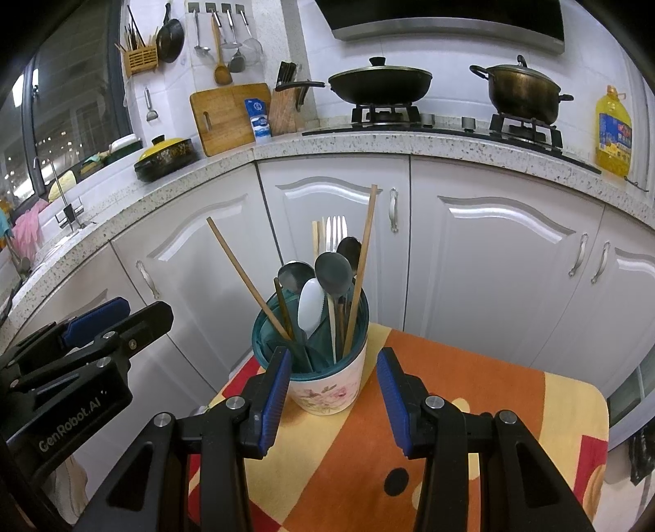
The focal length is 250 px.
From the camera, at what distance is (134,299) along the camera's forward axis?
45.9 centimetres

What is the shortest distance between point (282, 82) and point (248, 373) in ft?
3.436

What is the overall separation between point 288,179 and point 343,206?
0.177 metres

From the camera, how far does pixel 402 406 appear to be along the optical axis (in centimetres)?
7.8

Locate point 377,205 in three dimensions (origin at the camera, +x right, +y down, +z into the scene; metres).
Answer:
(0.112, -0.201, 0.563)

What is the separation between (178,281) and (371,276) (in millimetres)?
528

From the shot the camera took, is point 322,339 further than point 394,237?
No

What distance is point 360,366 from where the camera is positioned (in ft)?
0.818

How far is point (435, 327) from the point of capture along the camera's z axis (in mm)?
700

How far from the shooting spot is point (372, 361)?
0.344 metres

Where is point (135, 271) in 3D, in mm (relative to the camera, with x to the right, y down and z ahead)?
(-441, -43, 447)

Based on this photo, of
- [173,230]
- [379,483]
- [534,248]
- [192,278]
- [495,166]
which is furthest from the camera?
[192,278]

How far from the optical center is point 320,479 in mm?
225

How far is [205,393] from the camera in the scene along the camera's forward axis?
711mm

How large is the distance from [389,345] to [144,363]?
23.48 inches

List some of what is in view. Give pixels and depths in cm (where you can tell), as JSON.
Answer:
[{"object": "fork", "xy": [336, 233], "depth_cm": 25.5}, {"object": "teal liner", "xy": [270, 346]}, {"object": "white spoon", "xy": [309, 305], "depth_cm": 25.8}]

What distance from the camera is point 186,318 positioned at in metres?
0.604

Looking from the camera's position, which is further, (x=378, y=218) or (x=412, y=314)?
(x=412, y=314)
